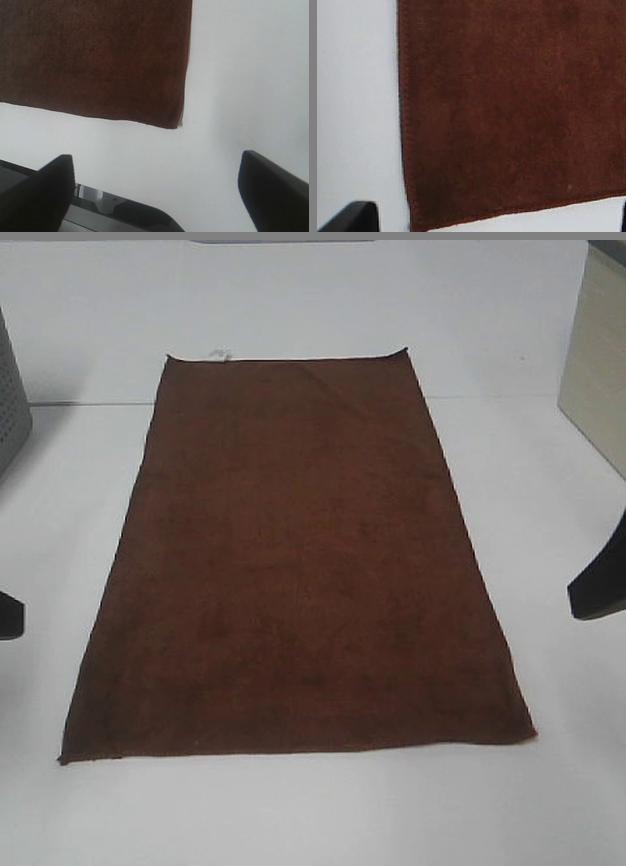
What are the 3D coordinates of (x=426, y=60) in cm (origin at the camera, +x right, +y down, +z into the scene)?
(-2.2, -2.7, 24.5)

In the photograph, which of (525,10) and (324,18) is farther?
(525,10)

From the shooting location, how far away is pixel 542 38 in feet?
0.919

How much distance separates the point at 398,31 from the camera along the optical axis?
240 mm

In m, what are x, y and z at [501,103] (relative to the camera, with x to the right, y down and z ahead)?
(0.015, -0.007, 0.264)

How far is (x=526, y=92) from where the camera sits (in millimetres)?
272

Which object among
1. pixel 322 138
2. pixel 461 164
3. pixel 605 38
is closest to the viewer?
pixel 322 138

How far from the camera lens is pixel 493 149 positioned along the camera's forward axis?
0.852 feet

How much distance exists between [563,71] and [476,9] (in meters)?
0.062

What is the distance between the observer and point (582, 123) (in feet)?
0.952

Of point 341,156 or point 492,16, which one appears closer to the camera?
point 341,156

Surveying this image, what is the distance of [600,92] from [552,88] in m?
0.036

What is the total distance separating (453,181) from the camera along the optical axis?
24.8cm

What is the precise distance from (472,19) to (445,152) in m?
0.068

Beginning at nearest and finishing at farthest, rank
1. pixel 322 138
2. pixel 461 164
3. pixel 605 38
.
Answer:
pixel 322 138
pixel 461 164
pixel 605 38

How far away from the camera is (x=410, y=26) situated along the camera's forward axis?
243mm

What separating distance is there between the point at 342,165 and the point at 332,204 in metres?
0.016

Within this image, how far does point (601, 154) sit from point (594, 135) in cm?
1.2

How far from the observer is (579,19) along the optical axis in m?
0.295

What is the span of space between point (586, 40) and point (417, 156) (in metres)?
0.125

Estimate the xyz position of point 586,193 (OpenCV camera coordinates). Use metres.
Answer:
(0.065, 0.044, 0.288)

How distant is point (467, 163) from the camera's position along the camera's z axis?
252mm

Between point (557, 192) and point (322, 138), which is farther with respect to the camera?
point (557, 192)
